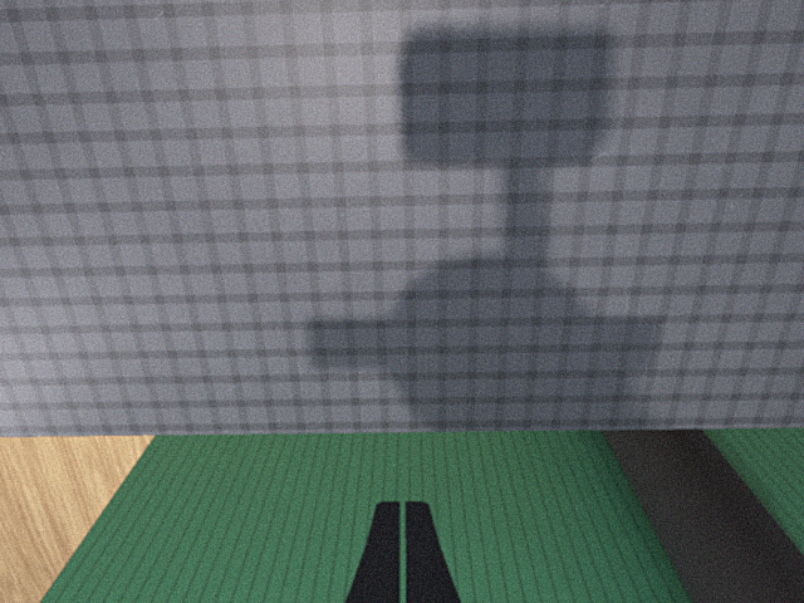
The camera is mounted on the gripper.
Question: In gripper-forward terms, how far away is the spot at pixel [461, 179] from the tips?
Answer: 14.4cm

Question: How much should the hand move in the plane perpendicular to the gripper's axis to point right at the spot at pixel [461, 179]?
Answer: right 2.5cm and up 3.4cm

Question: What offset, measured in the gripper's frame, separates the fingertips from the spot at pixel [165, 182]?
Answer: left 10.1cm, up 3.2cm and forward 14.6cm

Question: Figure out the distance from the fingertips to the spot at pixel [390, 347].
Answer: 15.0cm

